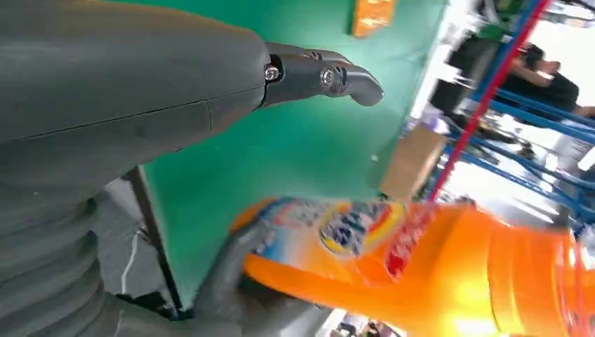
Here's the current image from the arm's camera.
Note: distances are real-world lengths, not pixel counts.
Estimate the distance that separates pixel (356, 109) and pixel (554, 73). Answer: 118.5 inches
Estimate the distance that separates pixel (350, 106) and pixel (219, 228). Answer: 13.6 inches
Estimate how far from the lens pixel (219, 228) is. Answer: 17.9 inches or so.
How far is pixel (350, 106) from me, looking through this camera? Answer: Close to 23.9 inches.
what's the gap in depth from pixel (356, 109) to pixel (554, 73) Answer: Estimated 78.8 inches.
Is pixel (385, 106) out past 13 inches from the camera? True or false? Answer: True
